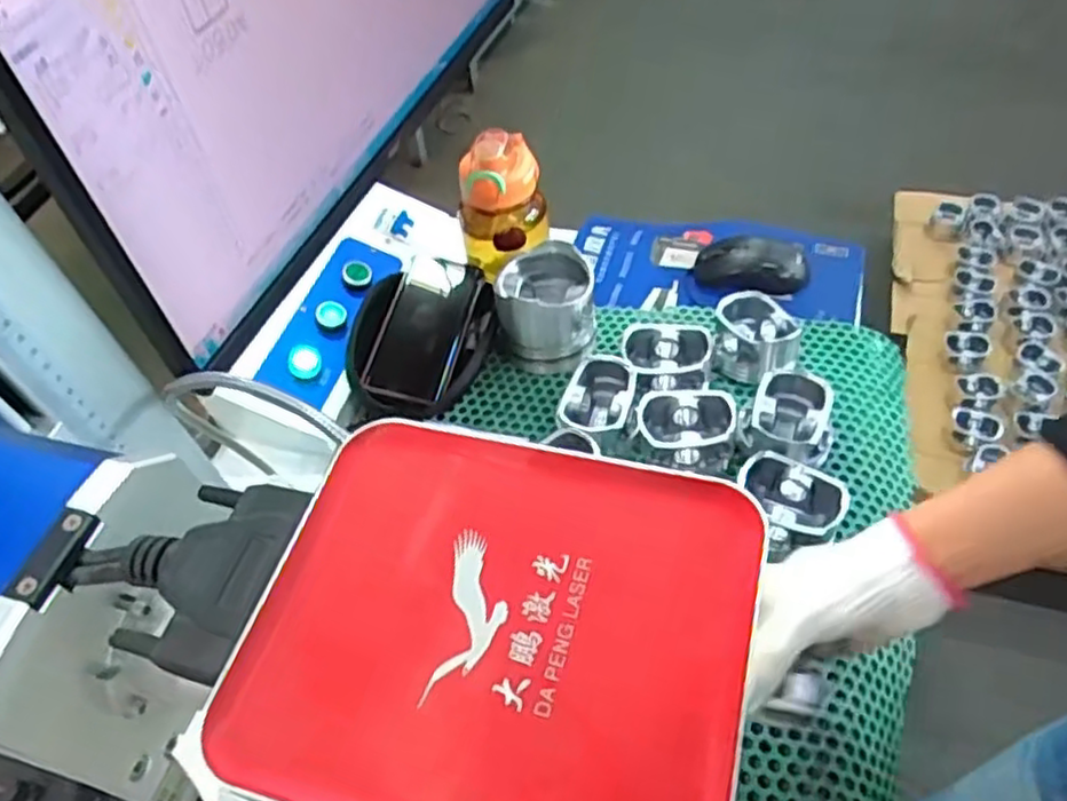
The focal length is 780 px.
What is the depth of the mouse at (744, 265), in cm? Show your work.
Opposite edges: (696, 259), (809, 270)
Actual size ≈ 11.6 cm
Apparent size = sqrt((809 - 696)^2 + (270 - 259)^2) = 114 px
Distance from the camera = focal length * actual size / apparent size = 780 * 11.6 / 114 = 79.4 cm
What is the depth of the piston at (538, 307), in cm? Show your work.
Opposite edges: (550, 240), (549, 373)
Actual size ≈ 12.3 cm
Apparent size = sqrt((550 - 549)^2 + (373 - 240)^2) = 133 px
Distance from the camera = focal length * actual size / apparent size = 780 * 12.3 / 133 = 72.1 cm
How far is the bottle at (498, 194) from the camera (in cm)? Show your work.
Opposite edges: (483, 130), (508, 262)
Actual size ≈ 13.0 cm
Apparent size = sqrt((508 - 483)^2 + (262 - 130)^2) = 134 px
Distance from the camera = focal length * actual size / apparent size = 780 * 13.0 / 134 = 75.7 cm
